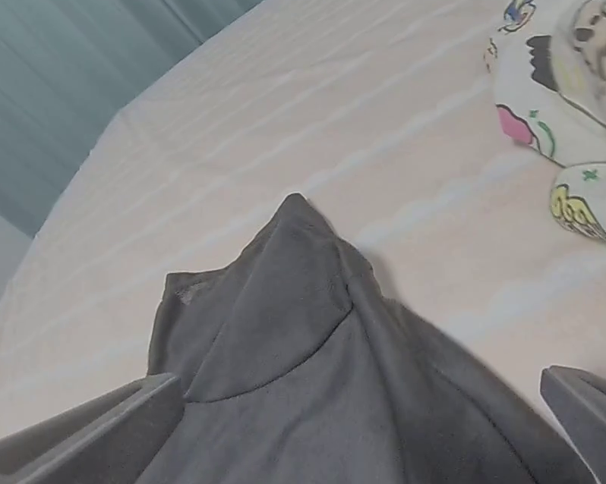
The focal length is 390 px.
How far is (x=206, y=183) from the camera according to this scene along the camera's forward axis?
0.42 metres

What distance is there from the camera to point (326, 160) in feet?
1.00

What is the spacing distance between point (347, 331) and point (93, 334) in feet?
1.00

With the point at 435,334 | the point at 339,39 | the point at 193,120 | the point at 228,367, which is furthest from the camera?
the point at 193,120

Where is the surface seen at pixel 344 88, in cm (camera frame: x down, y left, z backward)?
(-14.8, -3.9, -36.1)

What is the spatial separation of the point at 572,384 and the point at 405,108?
0.25 m

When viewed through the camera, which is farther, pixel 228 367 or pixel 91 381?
pixel 91 381

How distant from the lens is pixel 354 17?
1.542ft

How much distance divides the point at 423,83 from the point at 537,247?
0.18 meters

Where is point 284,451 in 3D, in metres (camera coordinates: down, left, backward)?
(0.098, 0.010, -0.178)

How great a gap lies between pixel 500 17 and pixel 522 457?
0.32 m

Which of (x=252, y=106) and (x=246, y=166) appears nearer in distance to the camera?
(x=246, y=166)

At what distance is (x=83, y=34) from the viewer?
4.496 ft

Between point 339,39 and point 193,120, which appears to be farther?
point 193,120

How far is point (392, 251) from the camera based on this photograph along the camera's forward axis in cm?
21.6

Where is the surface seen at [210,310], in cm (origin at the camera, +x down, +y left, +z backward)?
(4.4, 5.9, -25.4)

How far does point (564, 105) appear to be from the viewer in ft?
0.52

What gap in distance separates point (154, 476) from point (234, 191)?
0.24 m

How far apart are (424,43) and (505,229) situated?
22.7 centimetres

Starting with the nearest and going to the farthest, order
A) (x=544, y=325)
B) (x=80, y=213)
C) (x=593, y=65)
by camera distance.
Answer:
(x=593, y=65)
(x=544, y=325)
(x=80, y=213)

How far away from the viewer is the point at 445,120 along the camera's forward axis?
0.814ft

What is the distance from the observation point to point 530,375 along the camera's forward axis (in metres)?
0.14

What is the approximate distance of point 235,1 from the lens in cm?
127.4
